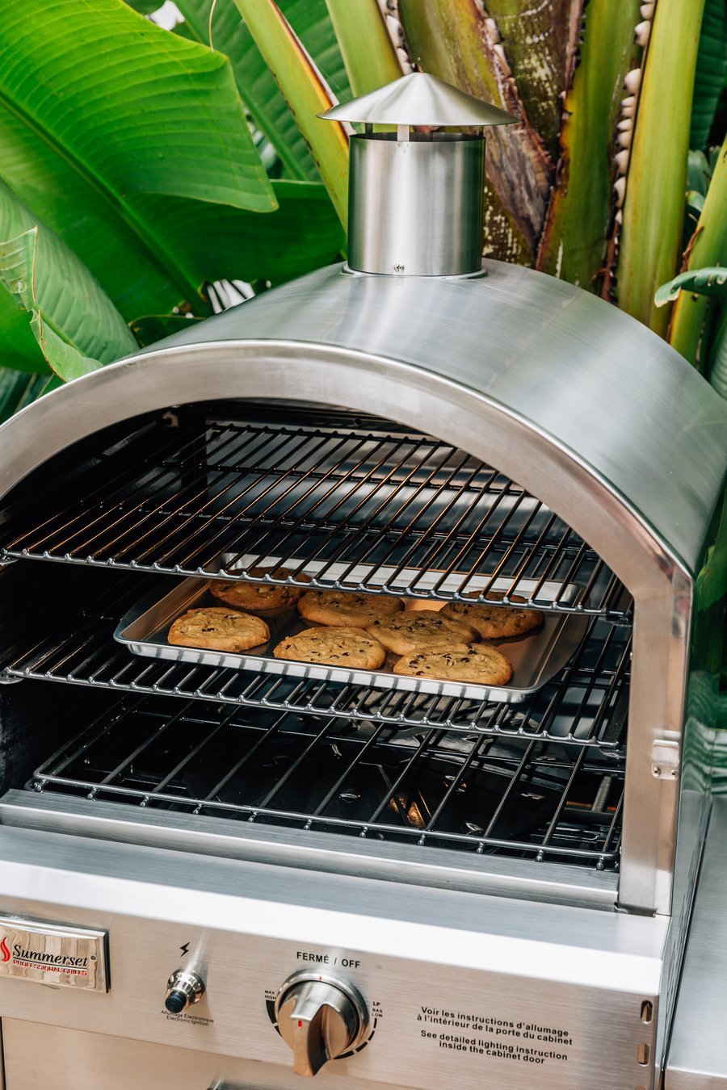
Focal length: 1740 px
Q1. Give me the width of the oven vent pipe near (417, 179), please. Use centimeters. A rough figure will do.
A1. 11 cm or so.

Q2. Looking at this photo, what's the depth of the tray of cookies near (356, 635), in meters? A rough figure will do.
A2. I'd say 1.54 m.

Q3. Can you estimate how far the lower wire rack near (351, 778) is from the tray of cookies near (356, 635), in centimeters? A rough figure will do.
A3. Straight line: 14 cm.

